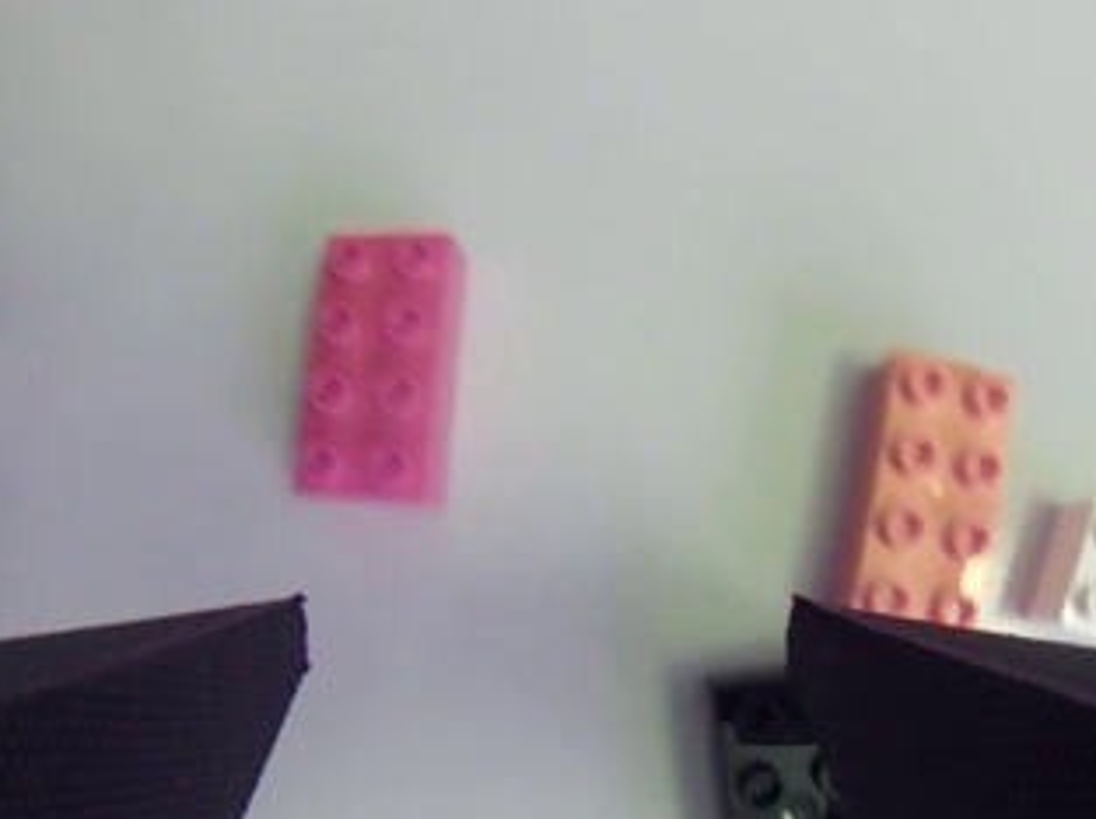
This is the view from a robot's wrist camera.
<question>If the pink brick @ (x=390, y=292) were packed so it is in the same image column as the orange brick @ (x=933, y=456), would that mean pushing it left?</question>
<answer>No</answer>
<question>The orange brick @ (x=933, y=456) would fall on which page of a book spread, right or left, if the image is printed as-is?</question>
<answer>Right</answer>
